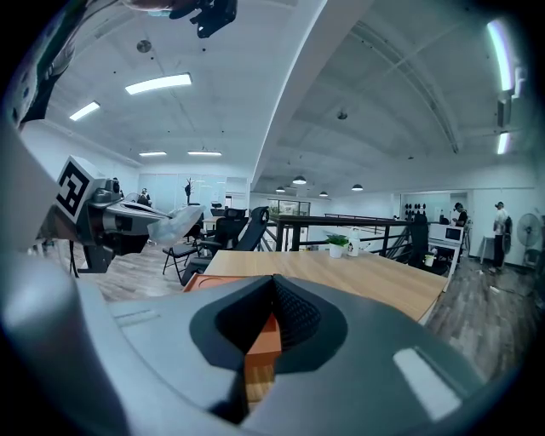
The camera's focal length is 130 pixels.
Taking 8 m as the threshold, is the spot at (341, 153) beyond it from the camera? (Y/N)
N

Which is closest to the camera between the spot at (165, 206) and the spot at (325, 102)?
The spot at (325, 102)

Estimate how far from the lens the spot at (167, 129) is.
3.22 m

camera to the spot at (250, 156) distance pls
5.17 m

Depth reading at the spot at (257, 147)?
4.85 m

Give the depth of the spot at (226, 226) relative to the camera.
1.74 m

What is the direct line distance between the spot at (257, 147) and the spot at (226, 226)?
4.22 m

